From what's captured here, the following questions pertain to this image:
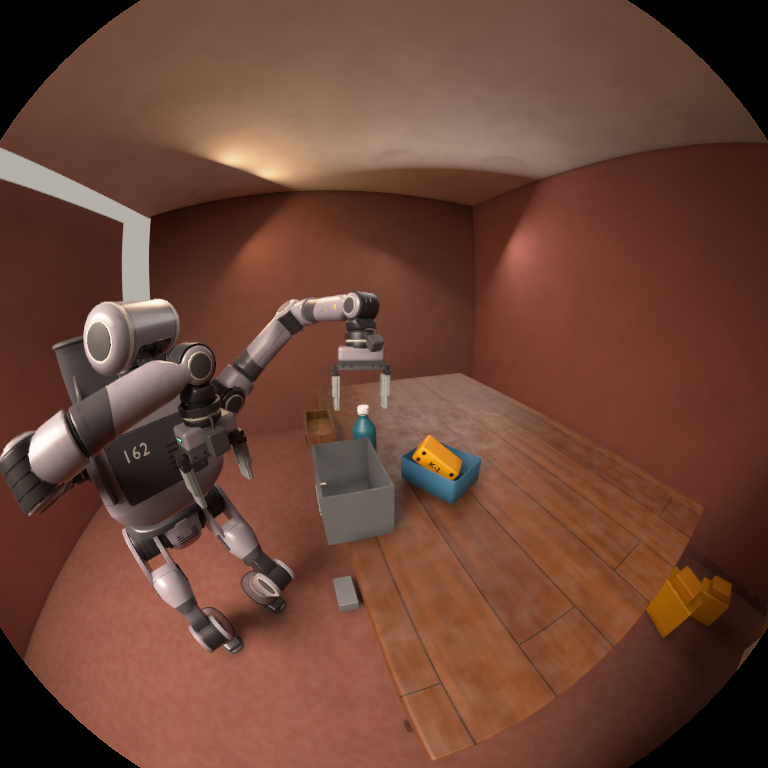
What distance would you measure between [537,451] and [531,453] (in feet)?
0.093

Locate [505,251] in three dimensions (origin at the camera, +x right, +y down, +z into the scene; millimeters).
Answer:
(1159, -1264, 2231)

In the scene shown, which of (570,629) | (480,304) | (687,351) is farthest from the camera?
(480,304)

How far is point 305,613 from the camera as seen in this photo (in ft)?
2.905

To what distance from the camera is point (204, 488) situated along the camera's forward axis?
1.749 ft

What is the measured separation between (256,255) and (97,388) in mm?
2118

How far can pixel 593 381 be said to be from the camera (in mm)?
1556

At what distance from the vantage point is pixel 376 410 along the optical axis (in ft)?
3.783

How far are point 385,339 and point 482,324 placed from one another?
1.080 meters

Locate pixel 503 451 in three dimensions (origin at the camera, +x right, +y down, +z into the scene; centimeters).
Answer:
(38.0, 21.4, 79.7)

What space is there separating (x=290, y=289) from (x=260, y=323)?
41.4cm

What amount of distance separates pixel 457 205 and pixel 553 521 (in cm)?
303.5

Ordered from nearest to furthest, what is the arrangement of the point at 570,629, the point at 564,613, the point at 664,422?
the point at 570,629, the point at 564,613, the point at 664,422

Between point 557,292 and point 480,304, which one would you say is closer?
point 557,292

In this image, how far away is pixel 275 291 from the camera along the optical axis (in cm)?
225.3

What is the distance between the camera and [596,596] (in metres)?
0.276

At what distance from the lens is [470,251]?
2.672 m

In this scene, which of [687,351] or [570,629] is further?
[687,351]

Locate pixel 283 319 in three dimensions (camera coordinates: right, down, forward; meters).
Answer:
(-0.277, -0.178, 0.706)

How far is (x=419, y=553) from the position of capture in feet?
1.508

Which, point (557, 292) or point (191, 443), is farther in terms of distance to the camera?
point (557, 292)

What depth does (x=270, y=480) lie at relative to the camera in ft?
6.098

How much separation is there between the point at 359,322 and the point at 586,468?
772 mm
